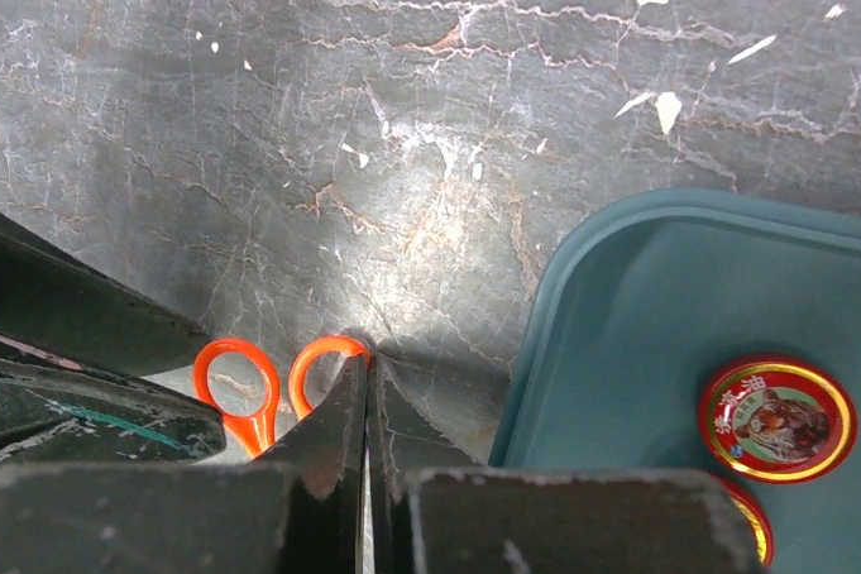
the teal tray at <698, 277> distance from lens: 115 mm
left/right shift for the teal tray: Right 70 mm
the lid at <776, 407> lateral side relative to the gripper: Right
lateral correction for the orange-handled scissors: Left
